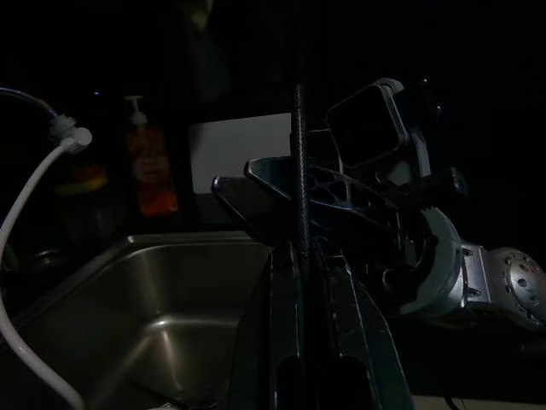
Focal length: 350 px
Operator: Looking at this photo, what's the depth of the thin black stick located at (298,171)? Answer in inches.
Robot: 4.5
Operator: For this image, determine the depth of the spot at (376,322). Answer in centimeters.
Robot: 7.1
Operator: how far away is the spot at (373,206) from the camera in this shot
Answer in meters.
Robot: 0.147
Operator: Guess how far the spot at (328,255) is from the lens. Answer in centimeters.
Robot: 9.1
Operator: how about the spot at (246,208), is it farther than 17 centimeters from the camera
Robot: No
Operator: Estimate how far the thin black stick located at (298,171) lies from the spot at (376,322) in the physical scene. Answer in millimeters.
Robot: 58
